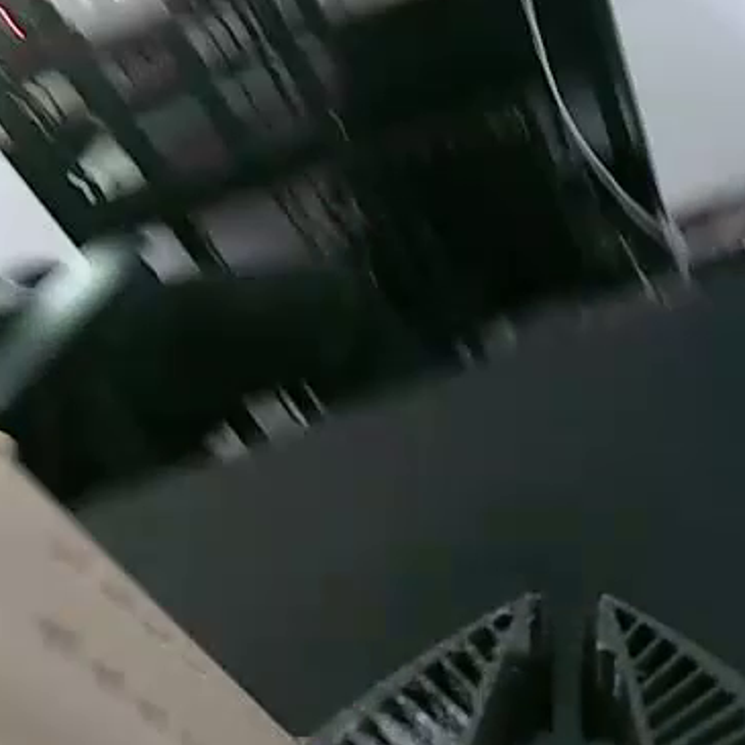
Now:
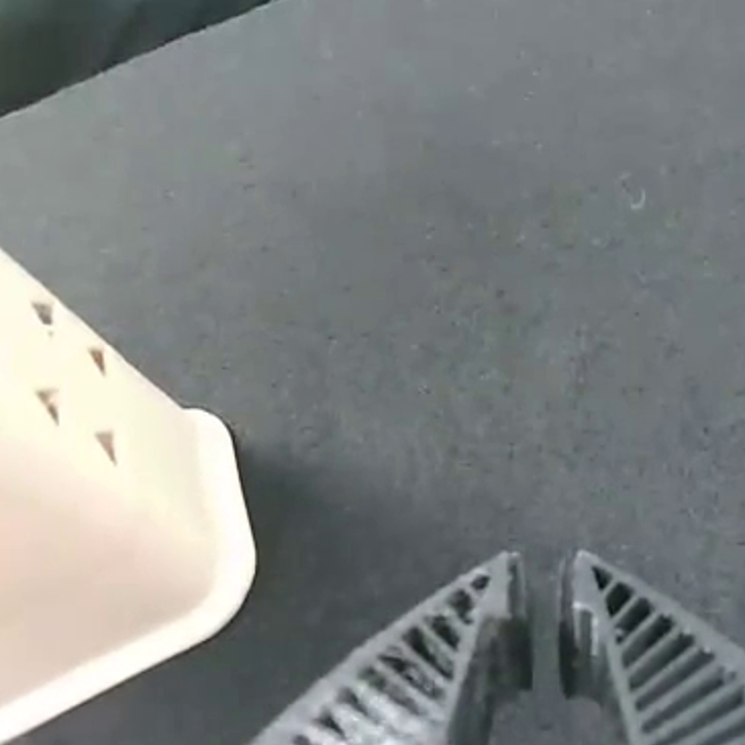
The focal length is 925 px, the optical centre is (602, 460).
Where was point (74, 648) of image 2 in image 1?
out of view
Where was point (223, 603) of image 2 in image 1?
out of view
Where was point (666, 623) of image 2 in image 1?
on the gripper
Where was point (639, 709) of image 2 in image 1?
on the gripper
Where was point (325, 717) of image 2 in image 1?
on the gripper
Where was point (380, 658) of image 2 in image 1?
on the gripper
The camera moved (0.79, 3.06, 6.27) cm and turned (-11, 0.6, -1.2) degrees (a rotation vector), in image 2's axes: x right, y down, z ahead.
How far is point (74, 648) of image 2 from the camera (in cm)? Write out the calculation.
In image 1: out of view, so can't triangulate
Estimated depth ~ 20.1 cm
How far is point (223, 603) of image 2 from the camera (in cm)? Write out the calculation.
In image 1: out of view, so can't triangulate
Estimated depth ~ 21.2 cm
